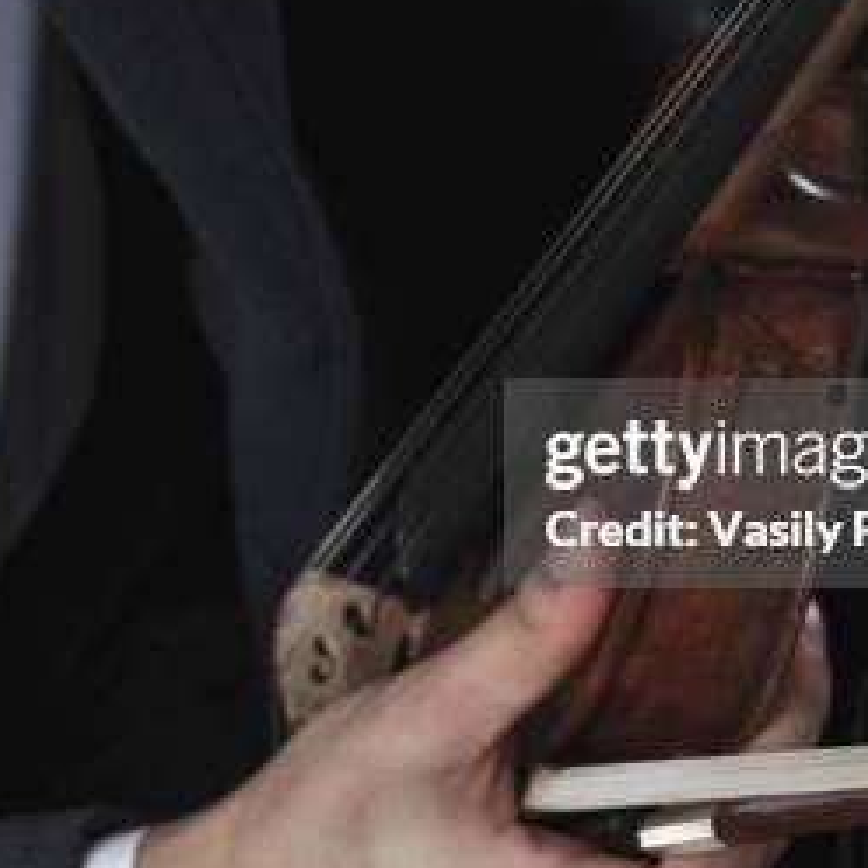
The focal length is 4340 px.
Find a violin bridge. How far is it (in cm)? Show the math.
Location: (337, 642)
Endpoints: (278, 680), (407, 603)
Size in pixels = sqrt((407 - 278)^2 + (680 - 603)^2) = 150 px
True size: about 4.2 cm
Distance = focal length * true size / size in pixels = 4340 * 4.2 / 150 = 121.5 cm
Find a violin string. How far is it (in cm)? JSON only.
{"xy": [680, 113], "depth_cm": 114.4}
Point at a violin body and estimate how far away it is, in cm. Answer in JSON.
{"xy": [631, 705], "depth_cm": 111.5}
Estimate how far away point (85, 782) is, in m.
1.383
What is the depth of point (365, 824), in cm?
111.8
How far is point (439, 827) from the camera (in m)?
1.106
